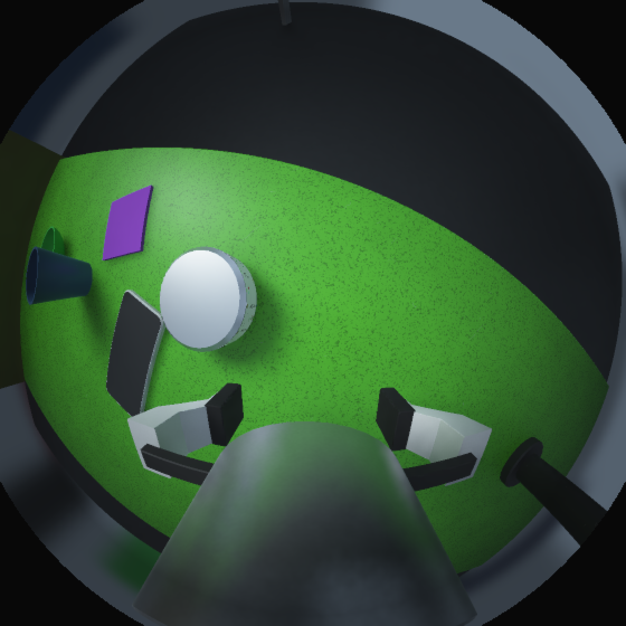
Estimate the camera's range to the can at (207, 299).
15.4 cm

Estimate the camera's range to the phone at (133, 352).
18.8 cm

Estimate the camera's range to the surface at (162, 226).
18.9 cm

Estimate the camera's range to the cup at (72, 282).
15.8 cm

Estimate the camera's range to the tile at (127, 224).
18.5 cm

